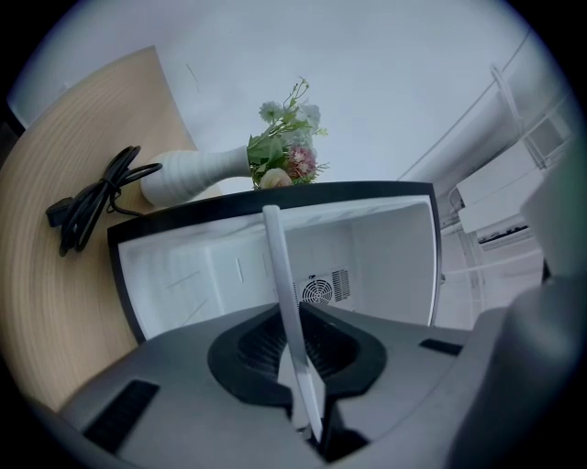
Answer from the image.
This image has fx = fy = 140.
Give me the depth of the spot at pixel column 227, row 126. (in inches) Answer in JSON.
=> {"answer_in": 15.4}
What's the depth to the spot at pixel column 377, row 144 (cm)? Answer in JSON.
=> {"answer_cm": 61.5}
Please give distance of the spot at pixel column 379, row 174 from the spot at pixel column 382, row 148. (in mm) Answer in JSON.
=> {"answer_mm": 301}
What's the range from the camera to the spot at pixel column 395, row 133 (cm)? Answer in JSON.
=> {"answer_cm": 53.4}
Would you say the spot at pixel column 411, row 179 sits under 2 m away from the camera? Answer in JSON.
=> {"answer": true}
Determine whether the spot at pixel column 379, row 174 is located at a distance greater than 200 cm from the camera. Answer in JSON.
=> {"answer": false}
